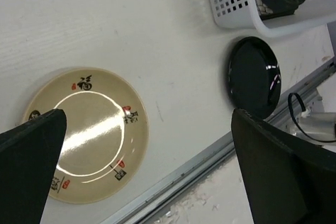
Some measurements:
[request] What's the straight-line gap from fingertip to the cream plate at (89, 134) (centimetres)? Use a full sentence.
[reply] Distance from the claw tips to the cream plate at (89, 134) is estimated at 19.2 cm.
